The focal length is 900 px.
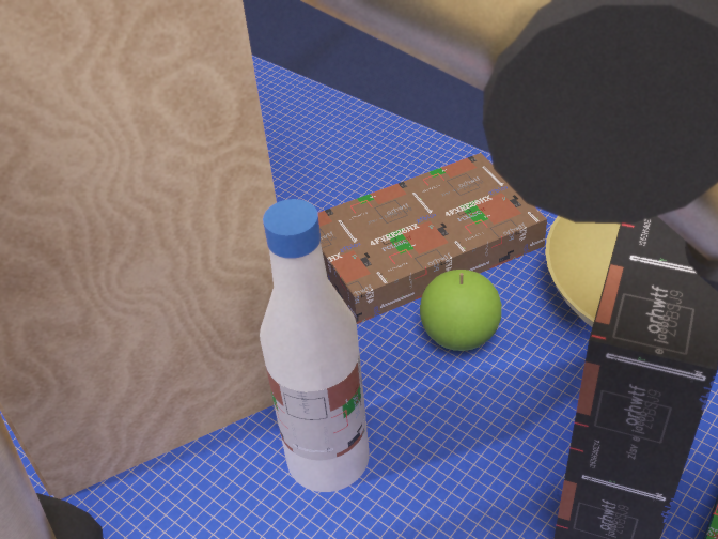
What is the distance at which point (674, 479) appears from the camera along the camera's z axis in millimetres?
487

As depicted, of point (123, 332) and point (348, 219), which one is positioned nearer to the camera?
point (123, 332)

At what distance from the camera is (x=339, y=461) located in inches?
24.02

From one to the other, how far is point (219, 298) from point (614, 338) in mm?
269

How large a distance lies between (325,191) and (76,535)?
0.45 metres

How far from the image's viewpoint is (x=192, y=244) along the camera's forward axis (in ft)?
1.82

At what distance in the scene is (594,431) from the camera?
484mm

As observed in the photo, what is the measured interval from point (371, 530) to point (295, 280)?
0.671ft

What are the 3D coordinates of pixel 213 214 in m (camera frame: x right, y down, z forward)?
(-0.088, -0.033, 0.547)

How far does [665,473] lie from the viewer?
0.49 m

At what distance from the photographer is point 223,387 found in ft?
2.13

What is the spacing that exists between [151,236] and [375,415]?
234mm

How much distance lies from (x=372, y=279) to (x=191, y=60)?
297 mm

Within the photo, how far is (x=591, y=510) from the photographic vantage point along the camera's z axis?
53.7 centimetres

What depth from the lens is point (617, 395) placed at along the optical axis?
457 mm

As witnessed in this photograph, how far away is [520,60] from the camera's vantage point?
0.22m

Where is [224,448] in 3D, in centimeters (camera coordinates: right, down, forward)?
(-9.9, 13.2, 66.5)

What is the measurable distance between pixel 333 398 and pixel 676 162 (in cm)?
36.0

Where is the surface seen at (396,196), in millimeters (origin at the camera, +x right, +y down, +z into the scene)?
(34, -65, 803)
